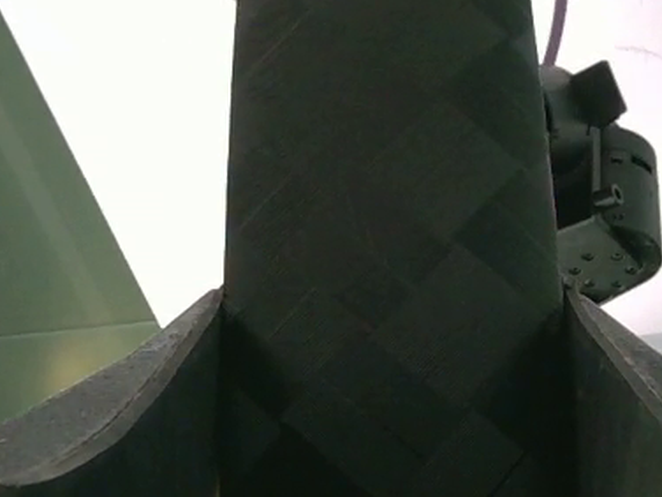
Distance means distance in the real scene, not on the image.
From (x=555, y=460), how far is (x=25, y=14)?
0.946 meters

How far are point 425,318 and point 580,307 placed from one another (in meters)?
0.028

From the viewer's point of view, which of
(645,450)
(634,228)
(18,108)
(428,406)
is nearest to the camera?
(645,450)

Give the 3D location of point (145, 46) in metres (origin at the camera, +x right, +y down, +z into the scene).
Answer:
(-0.211, -0.232, 0.888)

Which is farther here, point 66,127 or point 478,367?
point 66,127

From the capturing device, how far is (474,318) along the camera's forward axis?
0.403 ft

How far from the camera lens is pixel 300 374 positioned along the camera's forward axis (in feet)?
0.405

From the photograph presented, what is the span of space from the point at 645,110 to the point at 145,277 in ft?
2.261

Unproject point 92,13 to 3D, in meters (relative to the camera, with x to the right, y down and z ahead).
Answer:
(-0.271, -0.270, 0.891)

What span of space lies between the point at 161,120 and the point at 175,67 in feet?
0.246

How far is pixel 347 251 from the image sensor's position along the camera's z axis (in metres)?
0.127

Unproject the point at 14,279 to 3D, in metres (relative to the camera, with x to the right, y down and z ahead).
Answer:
(-0.540, 0.052, 1.370)

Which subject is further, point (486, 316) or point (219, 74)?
point (219, 74)

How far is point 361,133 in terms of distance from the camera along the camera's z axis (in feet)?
0.431

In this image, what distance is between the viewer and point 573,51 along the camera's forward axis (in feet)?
2.395

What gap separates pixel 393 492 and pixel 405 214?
0.146 feet

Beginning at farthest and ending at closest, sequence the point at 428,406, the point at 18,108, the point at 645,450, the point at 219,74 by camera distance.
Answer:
the point at 18,108
the point at 219,74
the point at 428,406
the point at 645,450

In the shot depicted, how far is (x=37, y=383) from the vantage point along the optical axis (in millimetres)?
1502

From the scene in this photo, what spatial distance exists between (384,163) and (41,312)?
53.89 inches

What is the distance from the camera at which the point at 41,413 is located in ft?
0.299

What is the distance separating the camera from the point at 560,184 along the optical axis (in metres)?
0.353

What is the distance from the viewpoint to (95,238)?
1250mm

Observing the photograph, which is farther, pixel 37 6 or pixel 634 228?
pixel 37 6
